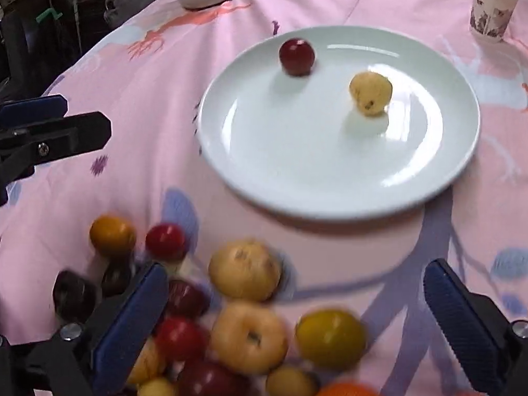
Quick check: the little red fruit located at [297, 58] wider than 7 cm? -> no
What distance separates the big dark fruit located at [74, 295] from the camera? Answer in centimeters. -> 20 cm
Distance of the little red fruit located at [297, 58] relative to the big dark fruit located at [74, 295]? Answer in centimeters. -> 31 cm
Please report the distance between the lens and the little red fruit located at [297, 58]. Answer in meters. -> 0.32 m
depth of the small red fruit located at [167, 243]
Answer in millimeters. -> 217 mm
